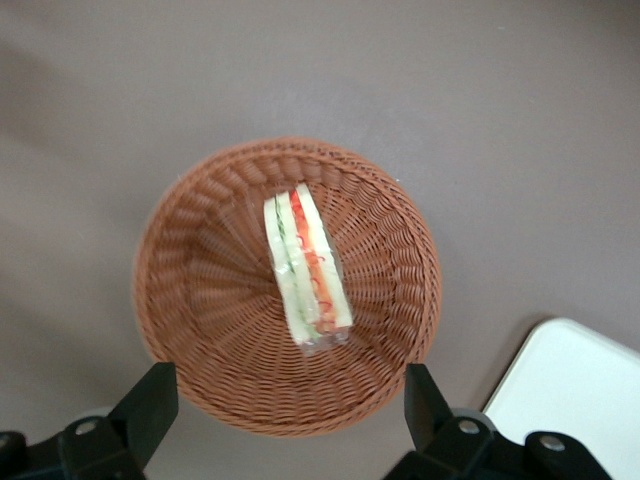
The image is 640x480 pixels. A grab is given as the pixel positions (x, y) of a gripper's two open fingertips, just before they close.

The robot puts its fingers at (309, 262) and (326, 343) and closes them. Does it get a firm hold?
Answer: No

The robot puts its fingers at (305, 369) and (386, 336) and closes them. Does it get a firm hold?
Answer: No

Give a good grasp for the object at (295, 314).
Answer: [[265, 282], [344, 246]]

